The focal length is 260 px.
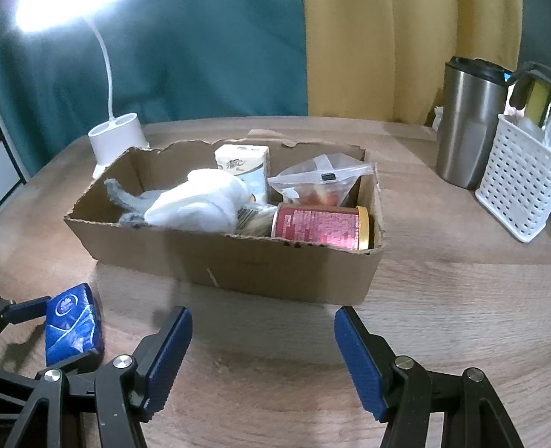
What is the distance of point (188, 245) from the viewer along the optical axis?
0.162m

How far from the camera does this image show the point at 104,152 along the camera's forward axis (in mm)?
355

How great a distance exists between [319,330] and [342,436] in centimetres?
7.8

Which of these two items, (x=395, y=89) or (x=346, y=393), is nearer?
(x=346, y=393)

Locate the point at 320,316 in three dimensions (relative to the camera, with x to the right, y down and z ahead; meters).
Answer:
(0.033, 0.067, 0.180)

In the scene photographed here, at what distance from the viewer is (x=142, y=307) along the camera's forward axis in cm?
19.0

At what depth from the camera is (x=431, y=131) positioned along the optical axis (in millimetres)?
427

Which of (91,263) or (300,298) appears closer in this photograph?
(300,298)

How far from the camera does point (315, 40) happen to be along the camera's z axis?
0.365 m

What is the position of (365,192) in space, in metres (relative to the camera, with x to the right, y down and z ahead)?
(0.070, -0.025, 0.195)

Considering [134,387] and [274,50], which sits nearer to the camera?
[134,387]

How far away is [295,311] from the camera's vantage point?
0.185 meters

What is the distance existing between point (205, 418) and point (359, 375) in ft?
0.365

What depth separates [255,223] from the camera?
0.642 ft

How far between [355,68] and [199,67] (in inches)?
11.23

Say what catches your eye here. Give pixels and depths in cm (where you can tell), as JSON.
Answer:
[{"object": "box", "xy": [233, 264], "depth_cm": 16.8}, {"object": "red can", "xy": [318, 226], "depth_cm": 16.5}, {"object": "clear bag", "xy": [318, 183]}, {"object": "steel tumbler", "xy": [469, 128], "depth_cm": 23.5}, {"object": "white perforated basket", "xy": [520, 183]}, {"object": "pale tissue pack", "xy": [243, 164], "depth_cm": 22.5}]

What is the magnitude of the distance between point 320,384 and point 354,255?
86 mm

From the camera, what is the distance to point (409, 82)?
39.5cm
